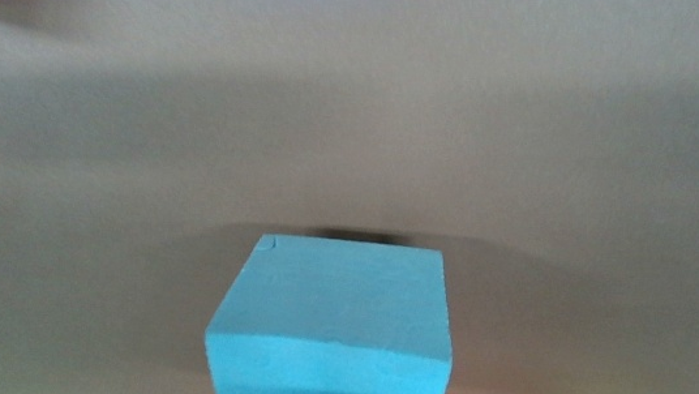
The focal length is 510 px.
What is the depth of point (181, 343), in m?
0.22
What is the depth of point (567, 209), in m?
0.19
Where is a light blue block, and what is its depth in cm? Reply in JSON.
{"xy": [327, 339], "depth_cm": 12.3}
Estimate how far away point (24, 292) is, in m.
0.22
